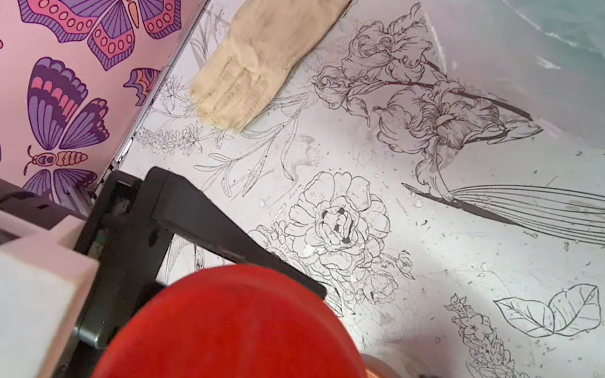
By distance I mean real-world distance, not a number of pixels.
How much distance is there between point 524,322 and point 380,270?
11.6 cm

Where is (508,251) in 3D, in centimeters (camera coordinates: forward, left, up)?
(35.7, -16.4, -4.7)

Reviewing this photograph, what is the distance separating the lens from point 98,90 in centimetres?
61.5

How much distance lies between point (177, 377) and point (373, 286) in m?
0.335

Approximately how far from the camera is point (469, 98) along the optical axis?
392 mm

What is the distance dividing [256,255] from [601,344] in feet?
0.936

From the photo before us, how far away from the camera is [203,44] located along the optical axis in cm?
57.6

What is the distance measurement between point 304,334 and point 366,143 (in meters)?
0.352

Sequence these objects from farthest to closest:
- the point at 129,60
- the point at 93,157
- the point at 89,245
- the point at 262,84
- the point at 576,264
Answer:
1. the point at 93,157
2. the point at 129,60
3. the point at 262,84
4. the point at 576,264
5. the point at 89,245

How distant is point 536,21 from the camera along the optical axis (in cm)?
15.6

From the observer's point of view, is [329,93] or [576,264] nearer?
[576,264]

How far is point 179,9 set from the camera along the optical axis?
2.118 feet

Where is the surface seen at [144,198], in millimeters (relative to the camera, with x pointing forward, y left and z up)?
(159, 66, -4)

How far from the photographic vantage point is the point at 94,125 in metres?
0.644

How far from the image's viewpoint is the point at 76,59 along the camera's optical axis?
22.20 inches

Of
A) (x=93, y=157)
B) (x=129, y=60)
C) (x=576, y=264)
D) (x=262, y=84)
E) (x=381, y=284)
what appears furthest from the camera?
(x=93, y=157)

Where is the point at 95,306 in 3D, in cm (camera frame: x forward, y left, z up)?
(14.6, 8.0, -4.2)

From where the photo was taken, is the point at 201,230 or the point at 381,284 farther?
the point at 381,284

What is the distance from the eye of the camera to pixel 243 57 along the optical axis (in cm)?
51.9

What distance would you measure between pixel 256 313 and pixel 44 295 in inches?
1.87

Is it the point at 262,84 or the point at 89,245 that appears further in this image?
the point at 262,84

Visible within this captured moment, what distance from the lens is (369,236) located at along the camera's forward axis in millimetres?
412

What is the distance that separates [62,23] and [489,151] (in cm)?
55.8
